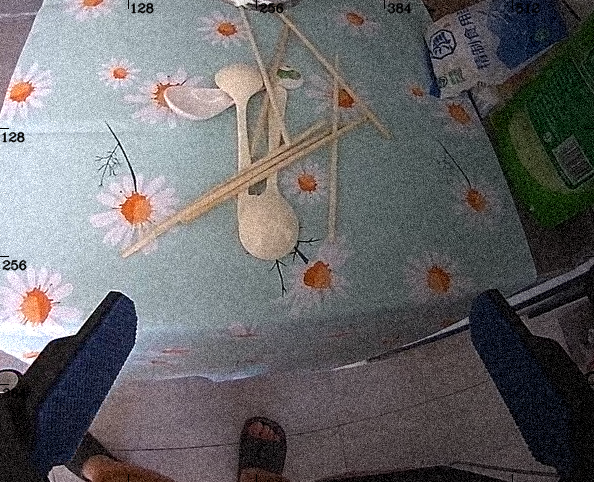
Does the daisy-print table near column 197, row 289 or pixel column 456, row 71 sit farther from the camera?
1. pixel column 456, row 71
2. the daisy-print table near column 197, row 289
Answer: 1
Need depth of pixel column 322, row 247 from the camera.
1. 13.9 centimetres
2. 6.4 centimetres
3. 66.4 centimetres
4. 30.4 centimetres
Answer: 4
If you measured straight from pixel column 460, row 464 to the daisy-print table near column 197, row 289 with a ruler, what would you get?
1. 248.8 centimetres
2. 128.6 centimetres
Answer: 2
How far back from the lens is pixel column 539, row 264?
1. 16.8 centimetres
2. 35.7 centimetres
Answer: 2
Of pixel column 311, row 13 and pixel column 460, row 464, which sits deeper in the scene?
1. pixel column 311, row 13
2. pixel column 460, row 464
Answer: 2
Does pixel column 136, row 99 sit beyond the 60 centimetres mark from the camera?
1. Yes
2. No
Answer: 2
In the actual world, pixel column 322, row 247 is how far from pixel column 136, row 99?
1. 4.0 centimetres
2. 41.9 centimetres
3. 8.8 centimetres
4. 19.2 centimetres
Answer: 4
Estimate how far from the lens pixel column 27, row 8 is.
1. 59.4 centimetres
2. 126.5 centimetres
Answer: 2
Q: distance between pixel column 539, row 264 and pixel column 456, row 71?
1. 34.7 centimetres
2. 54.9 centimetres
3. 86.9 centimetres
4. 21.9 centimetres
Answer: 4
